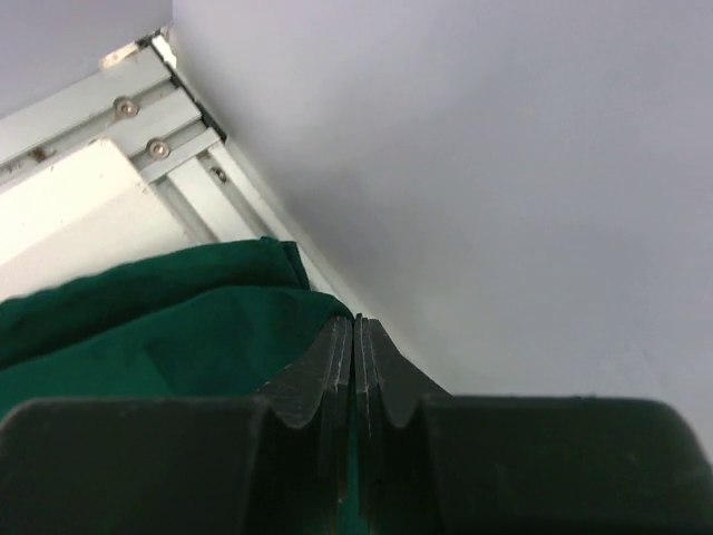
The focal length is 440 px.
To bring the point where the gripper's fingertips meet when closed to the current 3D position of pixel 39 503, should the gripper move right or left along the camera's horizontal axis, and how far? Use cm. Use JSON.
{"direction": "left", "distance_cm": 1.8}

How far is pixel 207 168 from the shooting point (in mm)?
268

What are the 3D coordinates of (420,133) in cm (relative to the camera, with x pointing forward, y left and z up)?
(15.6, -2.4, 4.7)

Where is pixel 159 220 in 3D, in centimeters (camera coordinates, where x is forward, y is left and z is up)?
(23.9, 10.6, 2.5)

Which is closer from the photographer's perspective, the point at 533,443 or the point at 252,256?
the point at 533,443

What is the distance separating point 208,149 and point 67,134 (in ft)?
0.246

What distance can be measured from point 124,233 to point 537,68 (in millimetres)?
210

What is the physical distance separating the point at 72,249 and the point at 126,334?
0.172ft

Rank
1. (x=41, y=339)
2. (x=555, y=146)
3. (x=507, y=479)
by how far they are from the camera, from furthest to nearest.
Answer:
(x=41, y=339) > (x=555, y=146) > (x=507, y=479)

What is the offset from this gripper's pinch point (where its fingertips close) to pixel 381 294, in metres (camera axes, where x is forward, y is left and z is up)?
(0.115, -0.019, 0.001)

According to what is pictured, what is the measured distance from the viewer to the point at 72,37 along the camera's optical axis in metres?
0.210

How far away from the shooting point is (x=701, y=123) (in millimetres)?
95

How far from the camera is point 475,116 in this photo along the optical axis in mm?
135

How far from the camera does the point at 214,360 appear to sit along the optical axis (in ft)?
0.796

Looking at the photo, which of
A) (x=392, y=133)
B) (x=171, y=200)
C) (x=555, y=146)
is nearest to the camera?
(x=555, y=146)

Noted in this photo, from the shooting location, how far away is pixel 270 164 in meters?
0.255

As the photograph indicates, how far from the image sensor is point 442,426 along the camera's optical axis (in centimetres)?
3.4

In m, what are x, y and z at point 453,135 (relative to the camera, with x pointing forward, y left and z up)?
(0.145, -0.033, 0.043)

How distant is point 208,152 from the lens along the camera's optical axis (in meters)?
0.266

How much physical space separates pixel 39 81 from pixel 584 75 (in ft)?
0.808

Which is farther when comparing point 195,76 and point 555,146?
point 195,76

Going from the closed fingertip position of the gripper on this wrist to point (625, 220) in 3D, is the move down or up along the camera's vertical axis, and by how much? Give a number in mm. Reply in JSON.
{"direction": "up", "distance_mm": 32}

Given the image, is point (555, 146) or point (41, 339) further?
point (41, 339)

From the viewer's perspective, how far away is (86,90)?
0.238m

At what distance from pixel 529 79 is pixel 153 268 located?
204mm

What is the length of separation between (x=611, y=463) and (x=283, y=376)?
0.226ft

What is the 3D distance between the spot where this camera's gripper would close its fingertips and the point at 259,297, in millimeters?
117
